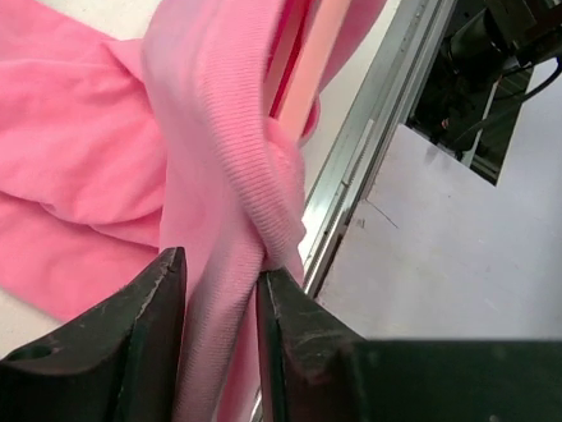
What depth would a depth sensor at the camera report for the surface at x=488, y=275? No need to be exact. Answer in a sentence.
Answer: That's 49 cm.
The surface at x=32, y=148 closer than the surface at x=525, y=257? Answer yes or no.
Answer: Yes.
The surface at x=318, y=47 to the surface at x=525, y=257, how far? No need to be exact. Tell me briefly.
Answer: Close to 44 cm.
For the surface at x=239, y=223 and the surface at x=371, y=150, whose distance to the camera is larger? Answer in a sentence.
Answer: The more distant is the surface at x=371, y=150.
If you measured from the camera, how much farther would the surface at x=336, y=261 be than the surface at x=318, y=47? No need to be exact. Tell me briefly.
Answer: About 29 cm.
